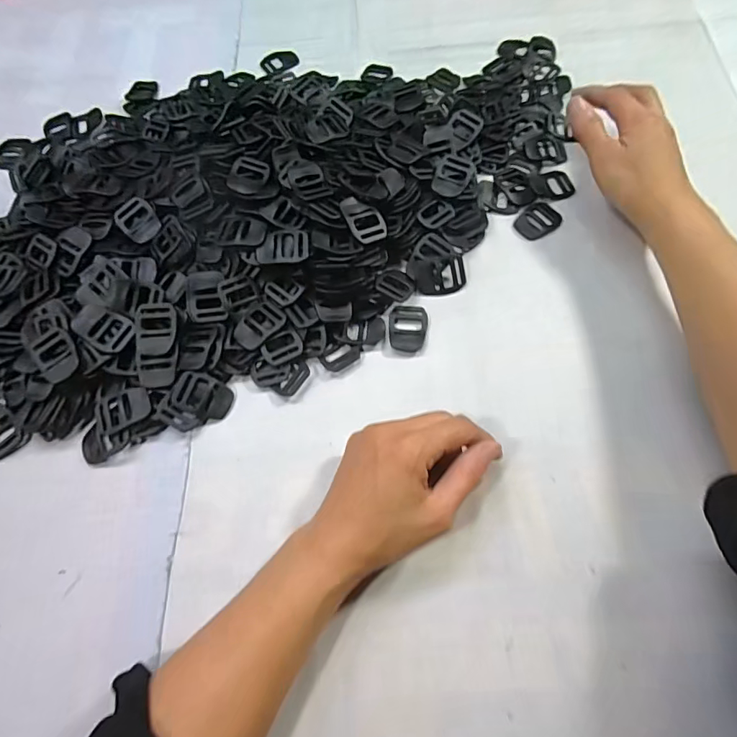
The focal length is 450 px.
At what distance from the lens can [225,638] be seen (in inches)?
9.28

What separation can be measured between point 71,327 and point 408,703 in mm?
325

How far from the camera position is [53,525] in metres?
0.303

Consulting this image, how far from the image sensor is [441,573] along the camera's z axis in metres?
0.281

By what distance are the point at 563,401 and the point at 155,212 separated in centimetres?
34.1

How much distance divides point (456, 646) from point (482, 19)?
595 mm

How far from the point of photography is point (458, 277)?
35.7 cm

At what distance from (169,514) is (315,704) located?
14.5 cm

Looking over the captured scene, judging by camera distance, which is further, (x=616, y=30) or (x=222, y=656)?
(x=616, y=30)

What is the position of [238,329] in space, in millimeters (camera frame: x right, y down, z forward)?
(-96, -29, 335)

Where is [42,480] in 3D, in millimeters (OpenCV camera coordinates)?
(-226, 77, 314)

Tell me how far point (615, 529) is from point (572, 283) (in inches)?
7.17

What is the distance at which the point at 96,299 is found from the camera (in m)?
0.330

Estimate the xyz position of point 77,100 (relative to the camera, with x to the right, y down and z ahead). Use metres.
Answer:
(-0.316, -0.291, 0.492)

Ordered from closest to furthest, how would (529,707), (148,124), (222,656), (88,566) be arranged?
(222,656) < (529,707) < (88,566) < (148,124)

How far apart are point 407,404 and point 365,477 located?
0.280 ft

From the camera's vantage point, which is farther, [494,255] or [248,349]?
[494,255]

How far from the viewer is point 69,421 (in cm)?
32.2

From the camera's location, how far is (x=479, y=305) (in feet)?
1.160

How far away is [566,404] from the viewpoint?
1.043 feet

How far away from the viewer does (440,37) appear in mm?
489

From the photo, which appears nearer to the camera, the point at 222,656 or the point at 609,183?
the point at 222,656

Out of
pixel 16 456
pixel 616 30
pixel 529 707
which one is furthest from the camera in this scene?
pixel 616 30
